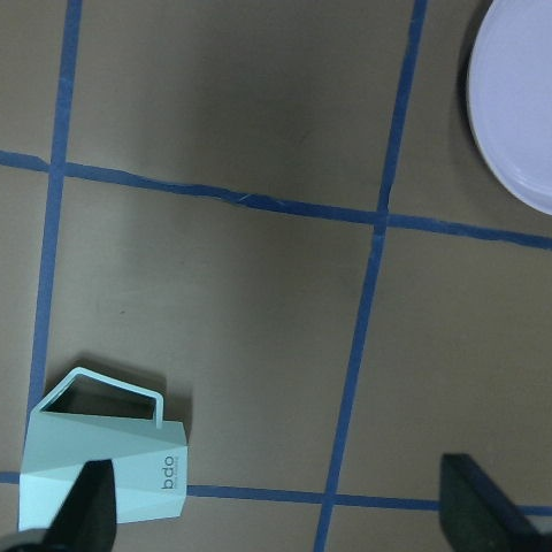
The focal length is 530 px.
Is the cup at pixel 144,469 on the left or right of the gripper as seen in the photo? Left.
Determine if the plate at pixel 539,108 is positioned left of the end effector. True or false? False.
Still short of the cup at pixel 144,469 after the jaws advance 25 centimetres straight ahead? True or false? False.
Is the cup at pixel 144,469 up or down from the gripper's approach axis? Down.
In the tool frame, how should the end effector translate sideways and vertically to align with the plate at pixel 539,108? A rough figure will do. Right: 22 centimetres; up: 16 centimetres.
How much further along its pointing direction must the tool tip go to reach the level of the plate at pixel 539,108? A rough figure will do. ~27 centimetres.
